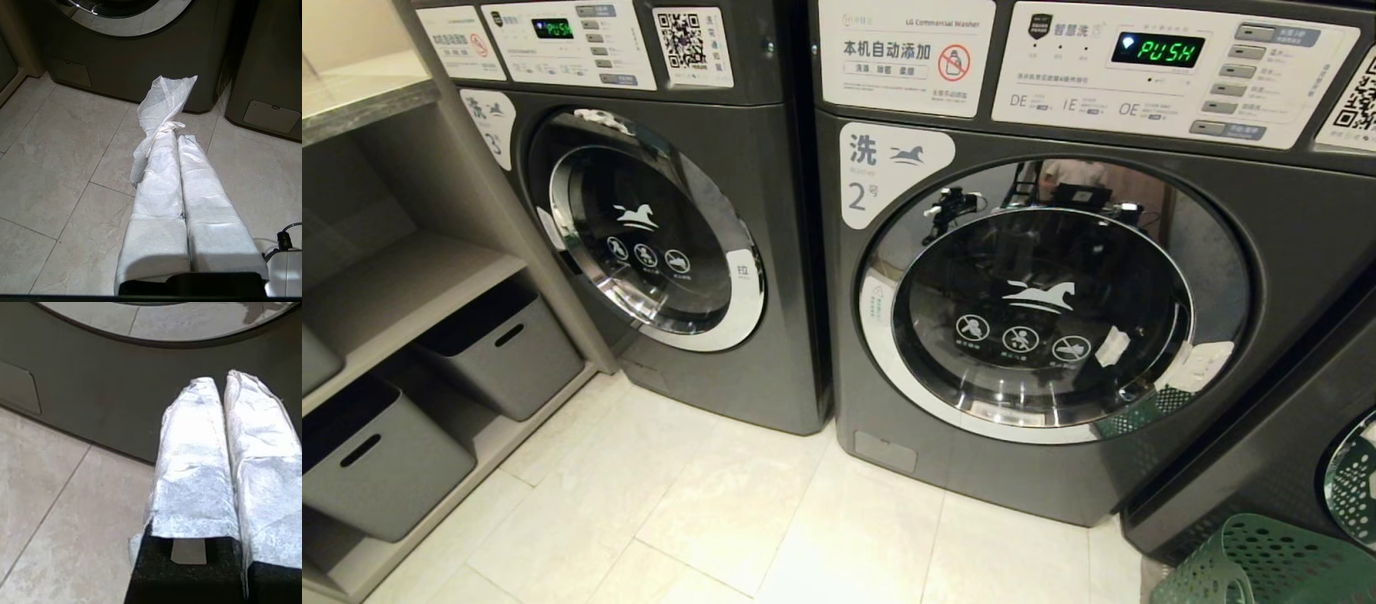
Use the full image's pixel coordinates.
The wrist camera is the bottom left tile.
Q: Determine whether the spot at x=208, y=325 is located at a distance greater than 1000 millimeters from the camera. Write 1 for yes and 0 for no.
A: 0
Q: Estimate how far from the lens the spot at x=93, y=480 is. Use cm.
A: The depth is 92.6 centimeters.
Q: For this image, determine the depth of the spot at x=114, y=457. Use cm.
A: I'd say 95.0 centimeters.
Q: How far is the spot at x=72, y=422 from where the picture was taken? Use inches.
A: About 36.1 inches from the camera.
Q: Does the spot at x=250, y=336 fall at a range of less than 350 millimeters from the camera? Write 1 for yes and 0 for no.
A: 0
